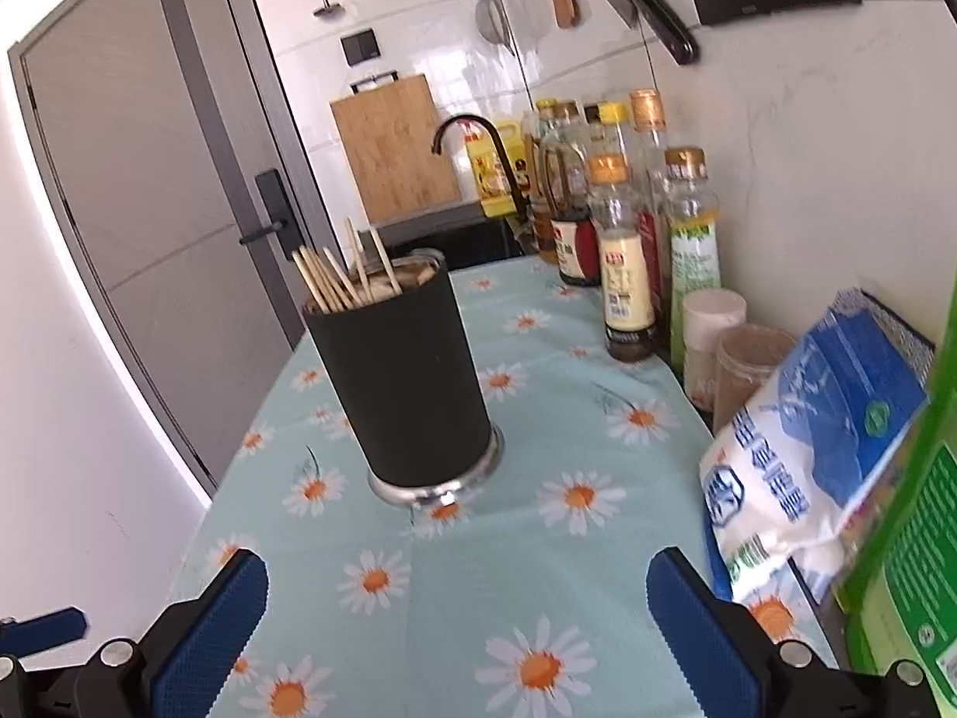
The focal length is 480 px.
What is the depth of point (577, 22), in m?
0.479
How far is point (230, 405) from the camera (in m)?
1.575
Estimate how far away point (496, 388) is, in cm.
47.8
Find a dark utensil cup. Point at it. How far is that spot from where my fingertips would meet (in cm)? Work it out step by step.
Where the fingertips would meet: at (458, 555), depth ≈ 12.9 cm
Dark utensil cup: at (396, 359), depth ≈ 30.7 cm
Forward = object depth - fingertip depth = 30.7 - 12.9 = 17.8 cm
Right of the fingertips ≈ -3.8 cm
Down from the fingertips ≈ -7.9 cm
Straight-line distance = √(forward² + right² + down²) = √(17.8² + (-3.8)² + (-7.9)²) = 19.8 cm
